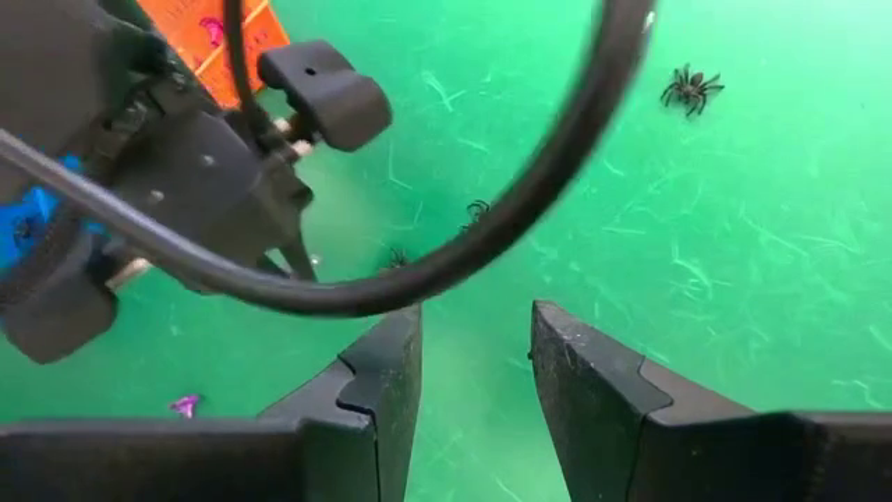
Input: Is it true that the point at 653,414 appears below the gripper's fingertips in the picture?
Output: Yes.
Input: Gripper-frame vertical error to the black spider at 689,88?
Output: 5.0 cm up.
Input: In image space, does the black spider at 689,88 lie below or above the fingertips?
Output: Above.
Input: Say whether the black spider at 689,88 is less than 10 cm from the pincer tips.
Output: No.
